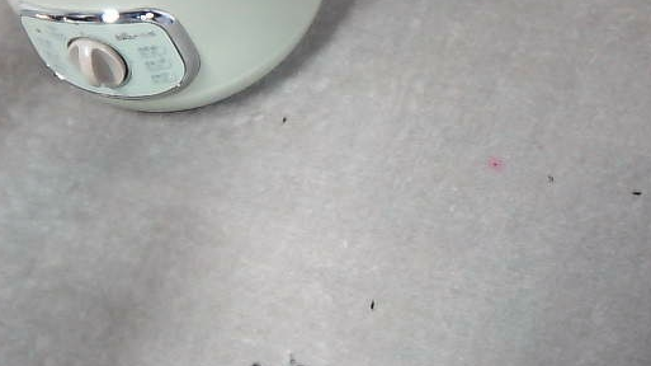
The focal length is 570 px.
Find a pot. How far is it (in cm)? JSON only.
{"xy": [245, 27], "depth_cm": 38.6}
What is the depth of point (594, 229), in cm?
37.1
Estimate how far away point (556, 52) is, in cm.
42.3
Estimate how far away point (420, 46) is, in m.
0.446
